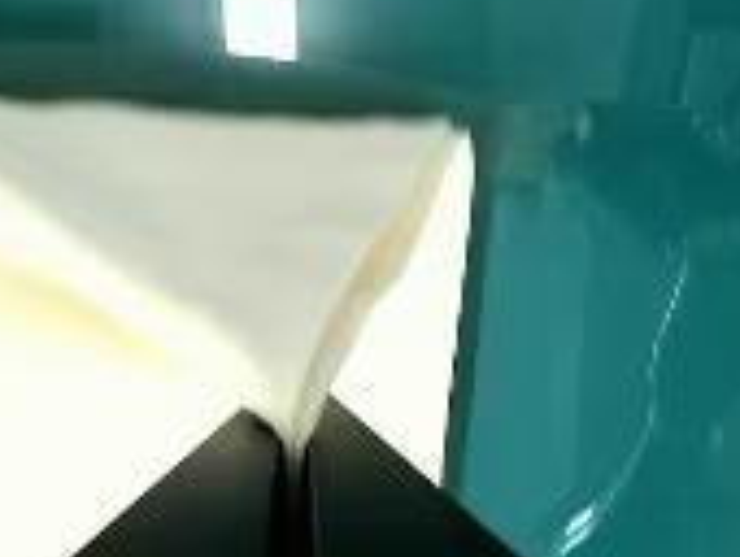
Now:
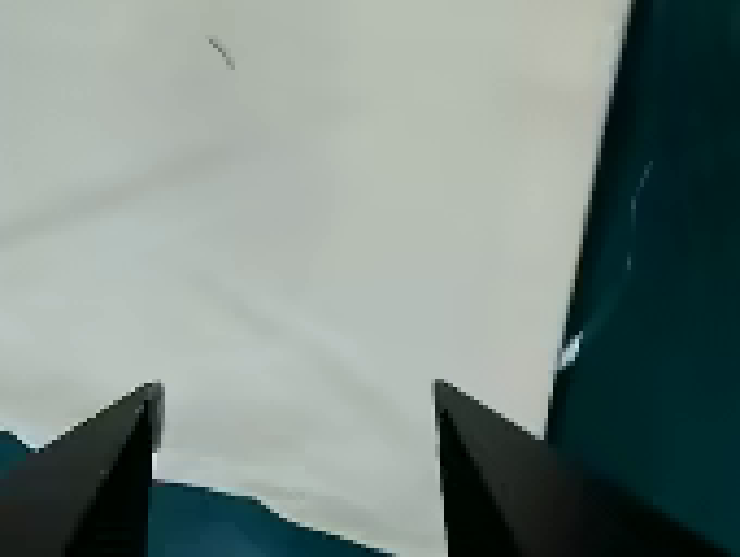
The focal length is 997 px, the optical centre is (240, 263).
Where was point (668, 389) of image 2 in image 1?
out of view
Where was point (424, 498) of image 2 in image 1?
out of view
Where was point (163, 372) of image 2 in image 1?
out of view
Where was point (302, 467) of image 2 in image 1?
out of view
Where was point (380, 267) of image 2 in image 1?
out of view
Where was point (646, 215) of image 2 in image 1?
out of view
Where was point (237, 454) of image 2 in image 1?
out of view
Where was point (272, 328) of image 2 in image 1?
out of view
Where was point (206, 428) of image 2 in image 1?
out of view
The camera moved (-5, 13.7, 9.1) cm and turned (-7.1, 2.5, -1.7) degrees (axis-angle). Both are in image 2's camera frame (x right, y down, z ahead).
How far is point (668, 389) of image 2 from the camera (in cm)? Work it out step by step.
Match in image 1: out of view, so can't triangulate
Estimated depth ≈ 27.1 cm
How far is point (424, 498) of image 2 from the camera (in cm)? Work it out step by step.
Match in image 1: out of view, so can't triangulate
Estimated depth ≈ 30.9 cm
